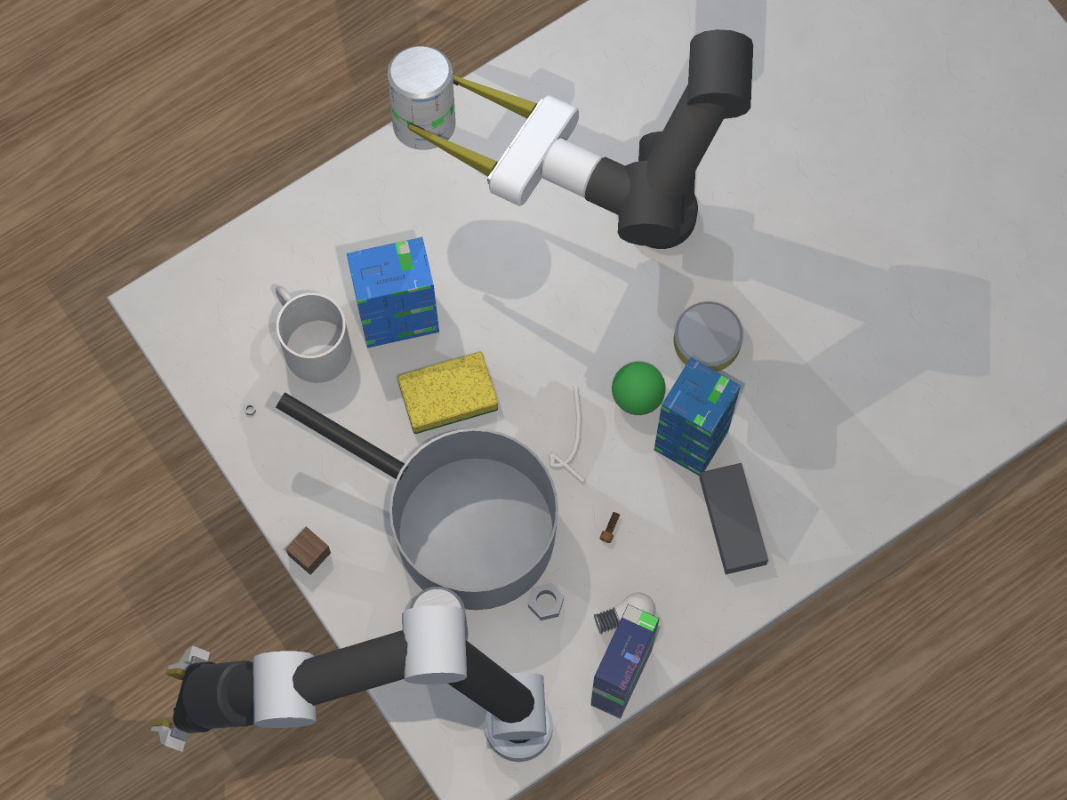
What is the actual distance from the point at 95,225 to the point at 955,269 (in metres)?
1.481

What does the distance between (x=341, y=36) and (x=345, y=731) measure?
1.148 metres

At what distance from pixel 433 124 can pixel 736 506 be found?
0.600m

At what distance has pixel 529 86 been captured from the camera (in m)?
3.120

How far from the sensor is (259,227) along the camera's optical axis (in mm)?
3063

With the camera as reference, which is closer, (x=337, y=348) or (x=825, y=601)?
(x=337, y=348)

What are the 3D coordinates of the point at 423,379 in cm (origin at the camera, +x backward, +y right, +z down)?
(-297.0, -13.6, -2.6)

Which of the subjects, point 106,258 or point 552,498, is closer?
point 552,498

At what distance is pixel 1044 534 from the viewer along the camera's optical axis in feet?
12.115

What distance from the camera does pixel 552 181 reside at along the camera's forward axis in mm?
2721

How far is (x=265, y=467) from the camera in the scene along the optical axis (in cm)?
296.9

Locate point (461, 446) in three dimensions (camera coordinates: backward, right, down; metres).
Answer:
(-2.917, -0.088, 0.057)

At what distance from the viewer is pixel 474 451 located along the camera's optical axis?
2.939 m

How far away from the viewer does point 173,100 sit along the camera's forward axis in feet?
12.826

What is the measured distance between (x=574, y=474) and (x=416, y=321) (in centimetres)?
27.2

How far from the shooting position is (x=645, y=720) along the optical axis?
3.609 metres

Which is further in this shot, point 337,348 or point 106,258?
point 106,258
